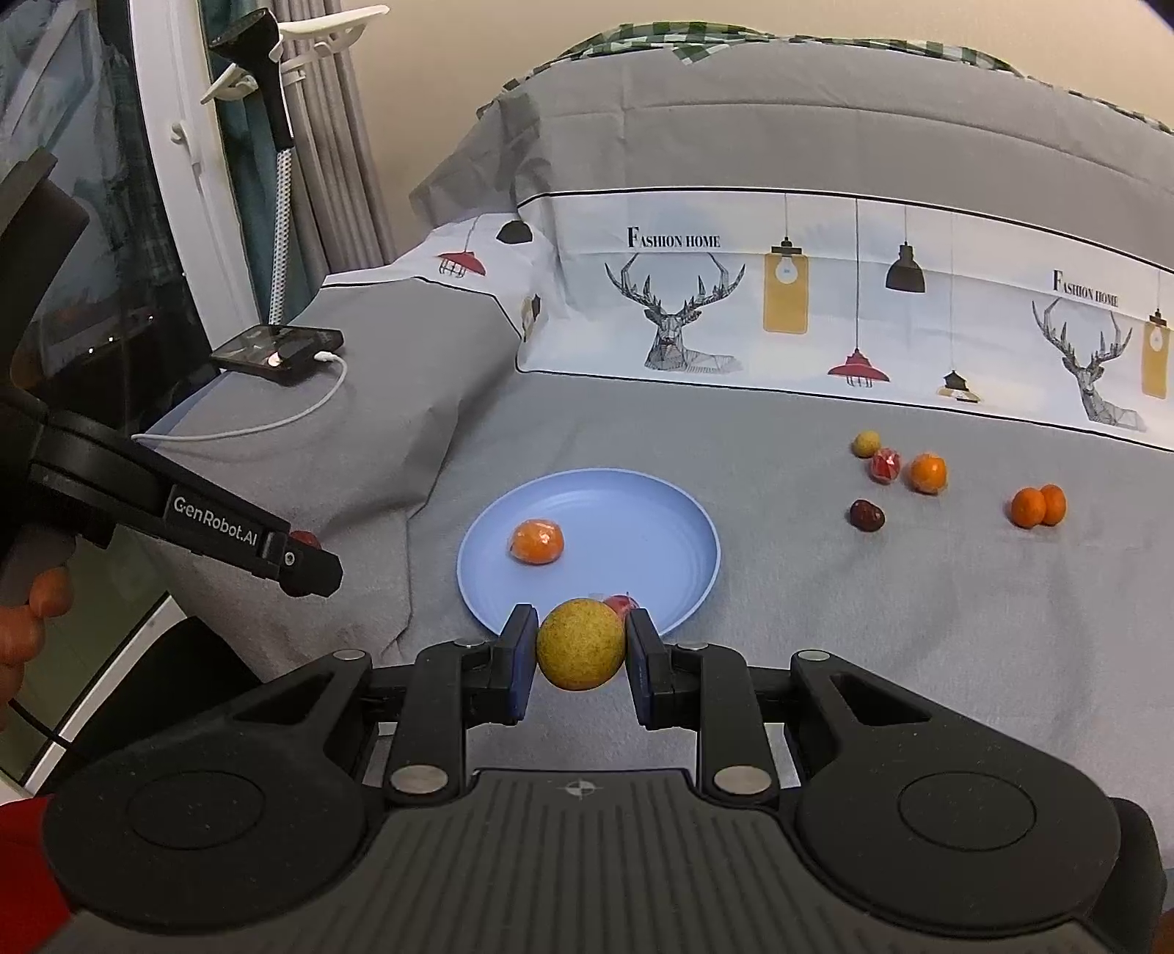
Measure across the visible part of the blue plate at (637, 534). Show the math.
True size: about 20.1 cm
Edges: (459, 549), (720, 552)
Size in the image = sqrt((720 - 459)^2 + (552 - 549)^2) = 261 px
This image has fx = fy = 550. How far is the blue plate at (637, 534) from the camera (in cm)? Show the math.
Depth = focal length * true size / size in the image = 550 * 20.1 / 261 = 42.4 cm
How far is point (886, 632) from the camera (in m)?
0.34
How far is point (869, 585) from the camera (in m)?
0.37
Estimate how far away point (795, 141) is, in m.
0.57
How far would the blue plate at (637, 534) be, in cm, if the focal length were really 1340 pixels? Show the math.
Depth = focal length * true size / size in the image = 1340 * 20.1 / 261 = 103.2 cm
